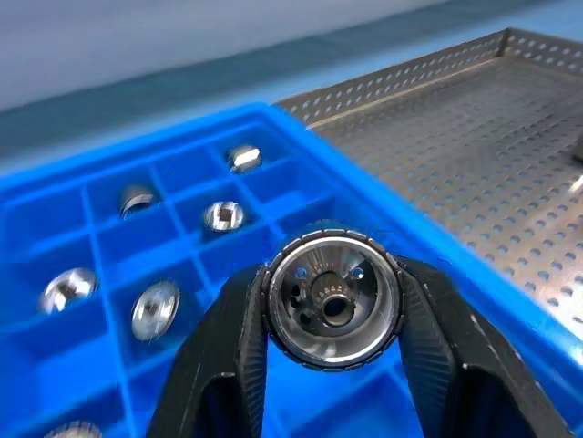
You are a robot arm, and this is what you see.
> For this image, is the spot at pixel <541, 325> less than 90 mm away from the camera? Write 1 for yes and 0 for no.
0
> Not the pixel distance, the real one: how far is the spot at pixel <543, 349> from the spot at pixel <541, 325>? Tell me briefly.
About 9 mm.
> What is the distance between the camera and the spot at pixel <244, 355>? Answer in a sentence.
That's 68 mm.
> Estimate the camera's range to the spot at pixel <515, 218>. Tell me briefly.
Looks like 262 mm.
